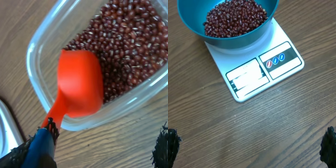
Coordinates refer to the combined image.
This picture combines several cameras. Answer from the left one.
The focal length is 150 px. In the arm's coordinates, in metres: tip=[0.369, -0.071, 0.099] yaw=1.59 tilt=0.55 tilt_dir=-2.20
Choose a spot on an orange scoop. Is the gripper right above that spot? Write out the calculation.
Orange scoop: pixel (79, 84)
Going straight down, the gripper lands at: (145, 103)
Gap right in the image: about -0.036 m
Gap up in the image: about 0.031 m
Image right, in the arm's axes = (cos(yaw), sin(yaw)) = (cos(1.59), sin(1.59)) = (-0.019, 1.000)
Image up, in the arm's axes = (-sin(yaw), cos(yaw)) = (-1.000, -0.019)
Move = gap right * image right + gap up * image up = -0.036 * (-0.019, 1.000) + 0.031 * (-1.000, -0.019) = (-0.030, -0.037) m
New position = tip + move = (0.369, -0.071) + (-0.030, -0.037) = (0.339, -0.108) m
Length of the move = sqrt((-0.030)^2 + (-0.037)^2) = 0.048 m
Lined up (within 0.02 m)? 0.048 >= 0.02, so no
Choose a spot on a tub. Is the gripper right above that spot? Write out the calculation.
Tub: pixel (32, 55)
Going straight down, the gripper lands at: (145, 103)
Gap right in the image: about -0.110 m
Gap up in the image: about 0.057 m
Image right, in the arm's axes = (cos(yaw), sin(yaw)) = (cos(1.59), sin(1.59)) = (-0.019, 1.000)
Image up, in the arm's axes = (-sin(yaw), cos(yaw)) = (-1.000, -0.019)
Move = gap right * image right + gap up * image up = -0.110 * (-0.019, 1.000) + 0.057 * (-1.000, -0.019) = (-0.055, -0.111) m
New position = tip + move = (0.369, -0.071) + (-0.055, -0.111) = (0.314, -0.182) m
Length of the move = sqrt((-0.055)^2 + (-0.111)^2) = 0.124 m
Lined up (within 0.02 m)? 0.124 >= 0.02, so no
